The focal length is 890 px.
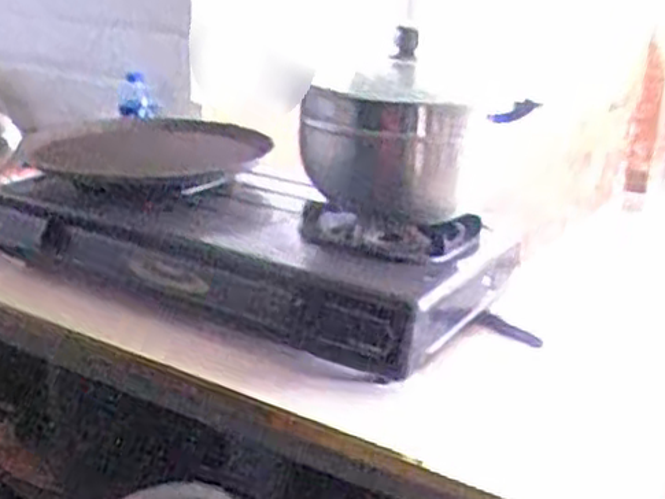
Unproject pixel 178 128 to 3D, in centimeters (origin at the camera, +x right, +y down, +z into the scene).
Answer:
(-27.2, -21.5, 156.7)

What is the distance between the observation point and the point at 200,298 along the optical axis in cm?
112.3

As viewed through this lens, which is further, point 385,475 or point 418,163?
point 418,163

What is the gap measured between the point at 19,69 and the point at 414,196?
40.67 inches

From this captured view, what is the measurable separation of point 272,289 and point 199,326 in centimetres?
12.9

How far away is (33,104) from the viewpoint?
179.6 cm

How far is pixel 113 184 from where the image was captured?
123.3 centimetres

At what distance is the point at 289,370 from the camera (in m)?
1.089

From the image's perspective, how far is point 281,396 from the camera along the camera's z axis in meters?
1.095

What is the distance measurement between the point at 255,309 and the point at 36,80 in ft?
3.148

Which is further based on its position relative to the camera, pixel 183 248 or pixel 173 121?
pixel 173 121

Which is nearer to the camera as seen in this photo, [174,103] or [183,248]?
[183,248]

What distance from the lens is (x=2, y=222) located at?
4.281 ft

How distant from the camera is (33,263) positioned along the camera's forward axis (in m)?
1.268

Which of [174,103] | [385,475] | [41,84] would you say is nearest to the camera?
[385,475]

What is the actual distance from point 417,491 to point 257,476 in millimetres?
224

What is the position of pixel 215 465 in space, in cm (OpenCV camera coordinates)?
(-14.6, 27.0, 110.9)

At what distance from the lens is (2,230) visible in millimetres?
1297

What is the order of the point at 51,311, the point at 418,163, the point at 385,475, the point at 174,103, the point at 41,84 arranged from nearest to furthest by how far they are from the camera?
1. the point at 385,475
2. the point at 418,163
3. the point at 51,311
4. the point at 174,103
5. the point at 41,84

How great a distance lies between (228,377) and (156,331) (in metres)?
0.122

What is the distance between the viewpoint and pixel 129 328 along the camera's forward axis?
1.171 metres

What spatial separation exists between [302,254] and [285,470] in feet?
0.831

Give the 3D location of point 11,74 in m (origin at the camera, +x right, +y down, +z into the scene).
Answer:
(-0.655, -0.357, 1.798)
